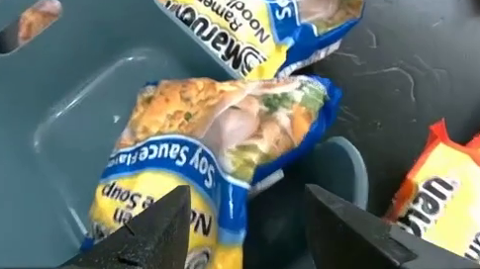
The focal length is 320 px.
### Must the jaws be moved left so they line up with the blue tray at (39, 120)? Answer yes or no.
yes

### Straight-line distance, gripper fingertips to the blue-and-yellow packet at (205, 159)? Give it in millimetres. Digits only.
32

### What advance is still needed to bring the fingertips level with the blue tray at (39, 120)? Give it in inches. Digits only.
4.8

